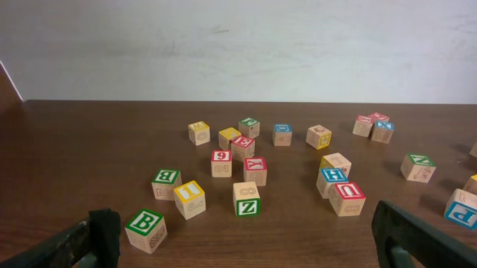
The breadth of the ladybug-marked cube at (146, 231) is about 4.4 cm.
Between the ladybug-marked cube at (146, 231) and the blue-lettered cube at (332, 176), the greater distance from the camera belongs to the blue-lettered cube.
